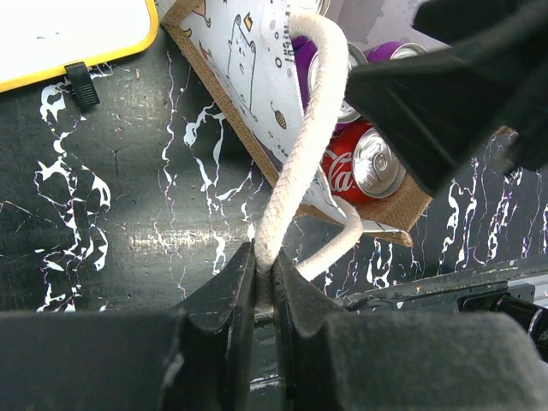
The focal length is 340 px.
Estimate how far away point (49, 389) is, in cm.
3.0
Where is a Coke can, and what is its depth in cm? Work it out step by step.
Position in the image: (364, 171)
Endpoints: (336, 137), (381, 198)
Size in pixels = √((381 - 336)² + (198 - 137)²) = 76 px
True size ≈ 5.6 cm
Depth = focal length · true size / size in pixels = 340 · 5.6 / 76 = 25.1 cm
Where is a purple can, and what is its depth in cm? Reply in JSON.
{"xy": [306, 53], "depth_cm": 21.6}
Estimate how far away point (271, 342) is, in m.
0.368
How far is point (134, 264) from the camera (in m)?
0.292
